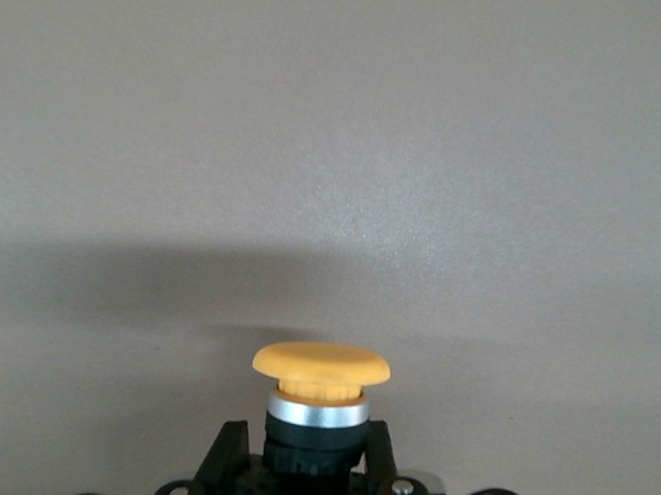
From the button seen at (321, 365), how far is the surface at (272, 120), in centimeters?
Straight line: 11.6cm.
the depth at the surface at (272, 120), in centimeters?
Looks like 21.0cm.
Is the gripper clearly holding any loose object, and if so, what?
No, nothing clearly held
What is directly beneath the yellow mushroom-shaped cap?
A silver metallic ring
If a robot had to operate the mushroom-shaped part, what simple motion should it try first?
Press down on its cap
How much further from the camera does the surface at (507, 47) appear to be than the button seen at (321, 365), in centimeters?
About 8.1cm.
